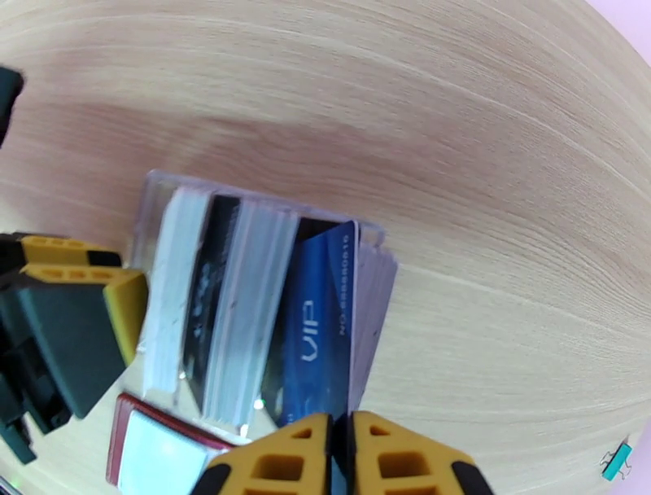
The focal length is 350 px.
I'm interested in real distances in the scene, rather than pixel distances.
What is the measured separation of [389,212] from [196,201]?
0.104m

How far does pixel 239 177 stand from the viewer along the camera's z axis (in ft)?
0.566

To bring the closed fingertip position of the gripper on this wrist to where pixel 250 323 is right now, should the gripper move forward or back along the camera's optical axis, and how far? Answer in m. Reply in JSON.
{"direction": "forward", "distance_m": 0.024}

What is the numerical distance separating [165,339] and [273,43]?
0.541ft

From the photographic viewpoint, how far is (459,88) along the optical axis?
18.2 centimetres

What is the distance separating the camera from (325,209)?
18.0cm

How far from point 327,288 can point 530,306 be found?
6.87 inches

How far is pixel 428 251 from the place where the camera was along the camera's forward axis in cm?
18.9

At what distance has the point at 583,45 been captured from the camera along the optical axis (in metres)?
0.192

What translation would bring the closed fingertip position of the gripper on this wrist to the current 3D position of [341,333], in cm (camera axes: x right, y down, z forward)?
(-0.1, -2.9, -0.3)

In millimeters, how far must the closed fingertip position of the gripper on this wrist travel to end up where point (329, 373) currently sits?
17

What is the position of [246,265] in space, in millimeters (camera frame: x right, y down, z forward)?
(-30, 3, 112)

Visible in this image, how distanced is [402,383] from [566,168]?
0.618ft

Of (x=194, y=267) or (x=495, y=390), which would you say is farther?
(x=495, y=390)

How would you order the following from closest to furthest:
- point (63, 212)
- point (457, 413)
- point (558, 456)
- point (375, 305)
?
point (375, 305)
point (63, 212)
point (457, 413)
point (558, 456)

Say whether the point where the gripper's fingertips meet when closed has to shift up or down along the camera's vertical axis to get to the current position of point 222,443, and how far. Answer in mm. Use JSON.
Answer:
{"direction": "down", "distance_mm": 70}

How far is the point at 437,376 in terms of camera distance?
0.197m

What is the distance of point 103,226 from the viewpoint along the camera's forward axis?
164mm

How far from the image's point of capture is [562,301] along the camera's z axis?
0.677ft

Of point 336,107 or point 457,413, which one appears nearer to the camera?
point 336,107

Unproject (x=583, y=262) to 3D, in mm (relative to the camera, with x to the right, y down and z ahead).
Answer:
(186, 5, 206)

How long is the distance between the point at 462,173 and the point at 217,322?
15.5 centimetres

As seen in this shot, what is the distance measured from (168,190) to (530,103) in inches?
9.37

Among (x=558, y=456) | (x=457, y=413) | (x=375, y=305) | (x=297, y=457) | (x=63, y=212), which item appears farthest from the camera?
(x=558, y=456)

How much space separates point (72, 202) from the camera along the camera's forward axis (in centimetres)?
15.9

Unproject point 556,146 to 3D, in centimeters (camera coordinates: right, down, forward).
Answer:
(15.6, -7.7, 19.4)
